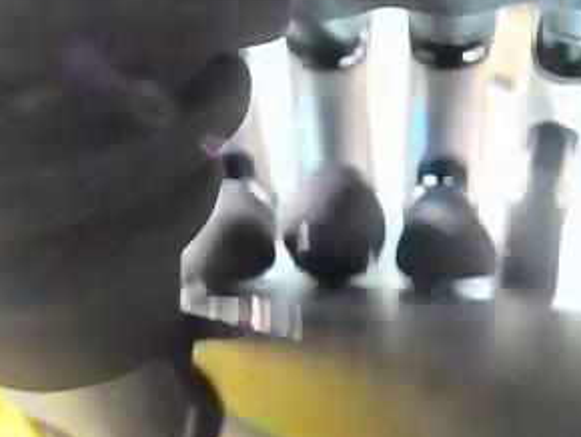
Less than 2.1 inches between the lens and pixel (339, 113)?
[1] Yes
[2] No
[2]

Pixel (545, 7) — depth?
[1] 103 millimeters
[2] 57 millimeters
[1]

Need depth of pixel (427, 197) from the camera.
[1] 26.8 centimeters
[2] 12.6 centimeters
[2]

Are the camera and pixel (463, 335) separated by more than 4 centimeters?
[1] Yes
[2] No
[1]

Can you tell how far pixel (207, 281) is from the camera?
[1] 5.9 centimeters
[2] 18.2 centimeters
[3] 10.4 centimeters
[3]

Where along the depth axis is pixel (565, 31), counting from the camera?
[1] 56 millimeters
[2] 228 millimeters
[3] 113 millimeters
[3]

